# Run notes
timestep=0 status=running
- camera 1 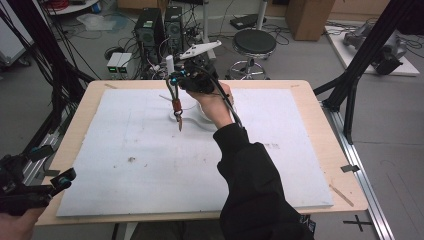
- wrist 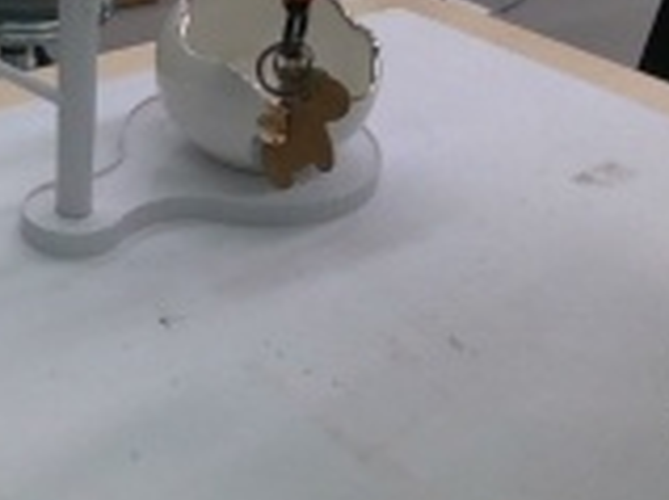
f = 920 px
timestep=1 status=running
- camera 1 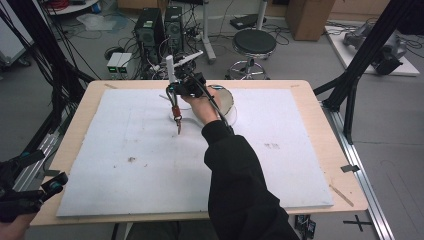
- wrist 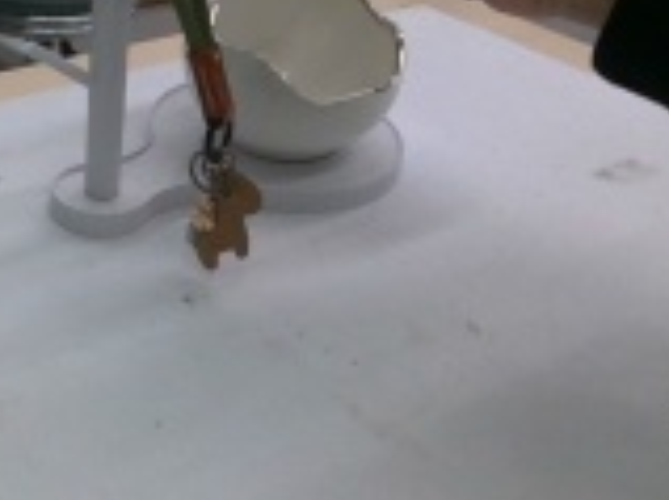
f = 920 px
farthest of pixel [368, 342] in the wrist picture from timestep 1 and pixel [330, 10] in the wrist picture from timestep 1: pixel [330, 10] in the wrist picture from timestep 1
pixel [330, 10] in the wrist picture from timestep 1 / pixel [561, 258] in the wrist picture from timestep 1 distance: 21.2 cm
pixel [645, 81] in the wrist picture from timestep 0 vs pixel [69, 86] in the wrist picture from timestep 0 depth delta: 38.8 cm
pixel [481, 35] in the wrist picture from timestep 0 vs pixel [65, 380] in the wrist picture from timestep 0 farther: pixel [481, 35] in the wrist picture from timestep 0
